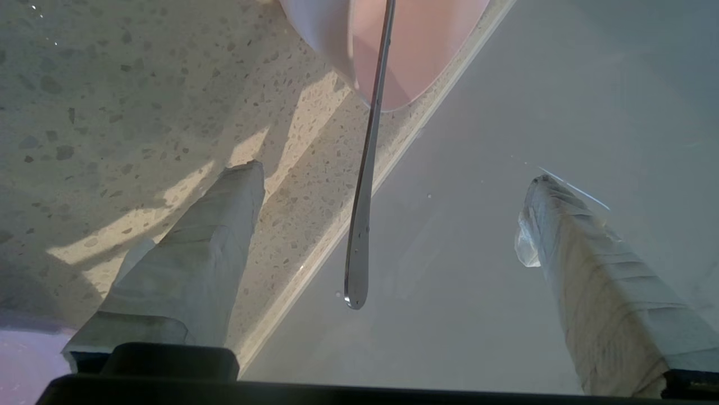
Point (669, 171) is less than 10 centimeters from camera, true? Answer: No.
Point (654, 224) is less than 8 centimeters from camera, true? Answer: No.
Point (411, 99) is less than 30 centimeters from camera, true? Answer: Yes.
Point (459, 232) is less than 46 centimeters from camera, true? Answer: Yes.
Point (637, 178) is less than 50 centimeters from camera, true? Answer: Yes.
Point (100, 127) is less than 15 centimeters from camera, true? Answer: Yes.
